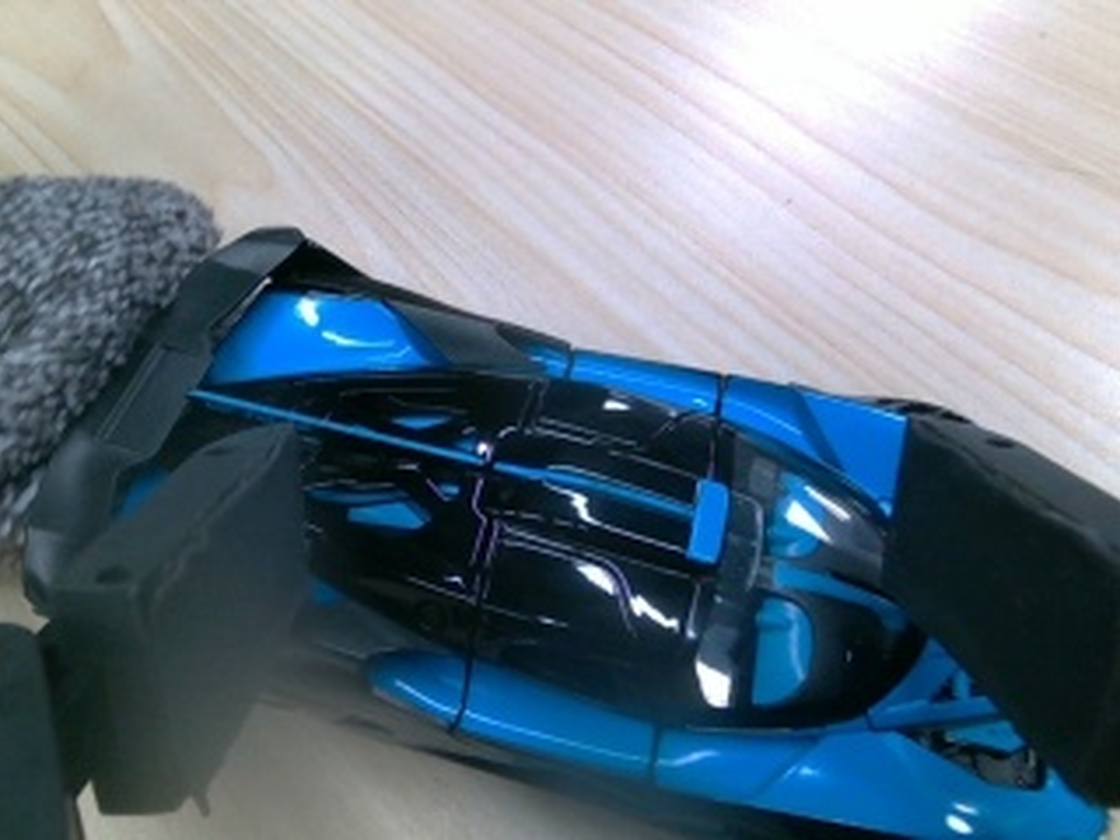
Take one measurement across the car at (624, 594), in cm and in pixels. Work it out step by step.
Actual size: about 5.7 cm
Endpoints: (577, 770), (687, 368)
Apparent size = sqrt((687 - 577)^2 + (770 - 368)^2) = 417 px
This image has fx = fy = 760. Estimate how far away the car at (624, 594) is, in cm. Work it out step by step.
Depth = focal length * actual size / apparent size = 760 * 5.7 / 417 = 10.4 cm
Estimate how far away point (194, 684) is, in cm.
6.6
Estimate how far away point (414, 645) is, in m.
0.10
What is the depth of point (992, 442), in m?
0.08
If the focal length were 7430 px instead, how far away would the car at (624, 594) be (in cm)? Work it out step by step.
Depth = focal length * actual size / apparent size = 7430 * 5.7 / 417 = 101.6 cm
